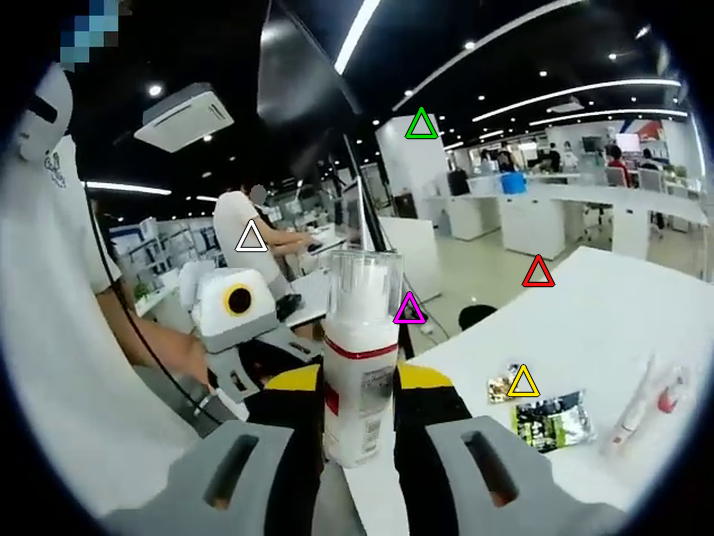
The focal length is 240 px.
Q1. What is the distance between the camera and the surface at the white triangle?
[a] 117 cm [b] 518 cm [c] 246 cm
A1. a

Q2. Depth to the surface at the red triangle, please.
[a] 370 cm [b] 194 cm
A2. b

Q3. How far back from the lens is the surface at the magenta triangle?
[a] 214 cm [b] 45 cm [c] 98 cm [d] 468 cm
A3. a

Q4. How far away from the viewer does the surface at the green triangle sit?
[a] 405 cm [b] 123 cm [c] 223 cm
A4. a

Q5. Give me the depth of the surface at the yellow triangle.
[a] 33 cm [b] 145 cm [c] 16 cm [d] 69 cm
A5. a

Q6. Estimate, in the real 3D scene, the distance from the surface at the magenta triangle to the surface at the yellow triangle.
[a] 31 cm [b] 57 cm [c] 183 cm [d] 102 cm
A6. c

